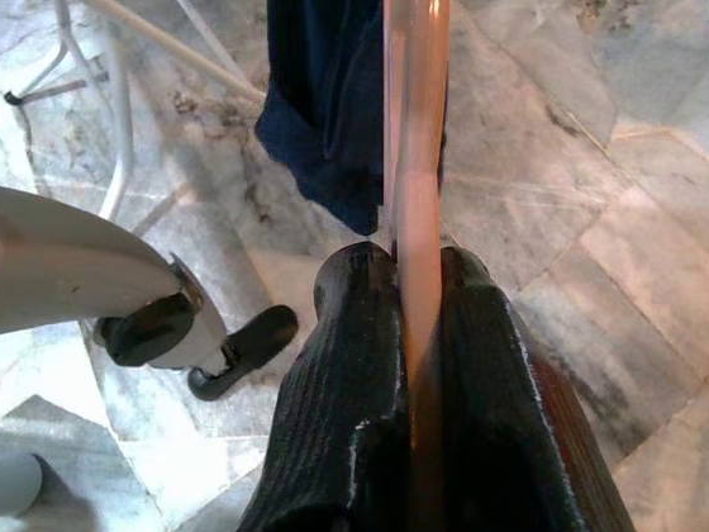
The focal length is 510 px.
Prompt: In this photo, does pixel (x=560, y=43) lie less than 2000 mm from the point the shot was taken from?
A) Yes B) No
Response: A

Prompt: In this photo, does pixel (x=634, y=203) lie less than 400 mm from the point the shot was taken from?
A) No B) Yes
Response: A

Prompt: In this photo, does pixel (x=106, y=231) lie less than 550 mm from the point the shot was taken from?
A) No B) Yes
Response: B

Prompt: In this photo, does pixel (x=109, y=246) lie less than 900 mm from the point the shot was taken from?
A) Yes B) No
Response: A

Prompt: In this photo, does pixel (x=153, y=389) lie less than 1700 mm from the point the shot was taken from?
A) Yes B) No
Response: A

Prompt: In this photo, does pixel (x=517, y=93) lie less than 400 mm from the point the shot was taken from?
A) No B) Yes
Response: A

